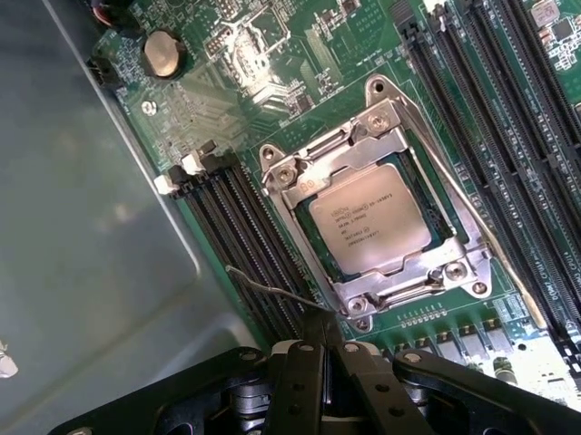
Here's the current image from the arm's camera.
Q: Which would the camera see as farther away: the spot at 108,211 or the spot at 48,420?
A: the spot at 108,211
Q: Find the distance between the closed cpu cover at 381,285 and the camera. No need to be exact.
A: 16 centimetres
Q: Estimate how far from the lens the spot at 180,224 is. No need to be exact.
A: 19 centimetres
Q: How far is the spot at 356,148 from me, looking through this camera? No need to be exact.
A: 14 centimetres
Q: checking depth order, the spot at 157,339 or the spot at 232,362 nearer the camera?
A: the spot at 232,362
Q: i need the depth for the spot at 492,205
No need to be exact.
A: 14 centimetres
